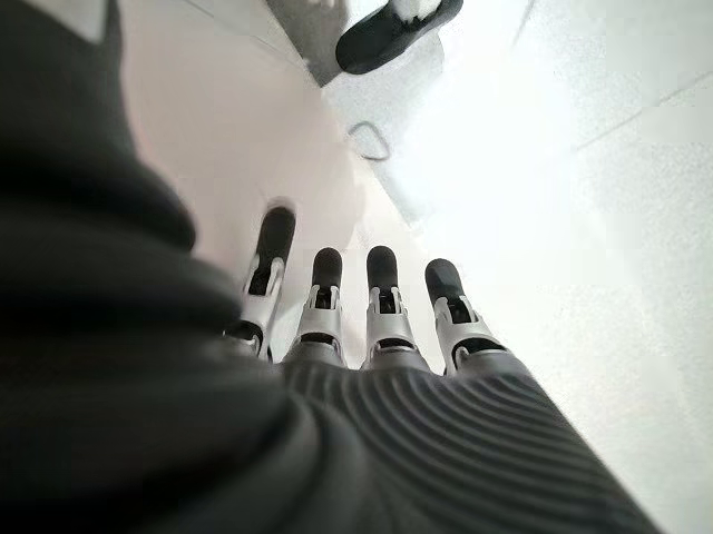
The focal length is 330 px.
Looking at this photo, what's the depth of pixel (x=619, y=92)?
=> 42.5 cm
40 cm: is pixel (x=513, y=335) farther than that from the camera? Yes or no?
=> Yes
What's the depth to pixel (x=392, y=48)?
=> 47.0 cm
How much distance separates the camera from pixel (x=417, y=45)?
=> 46.0 cm
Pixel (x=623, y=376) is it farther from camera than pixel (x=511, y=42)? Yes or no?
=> Yes
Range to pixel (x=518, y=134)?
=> 46.8 cm
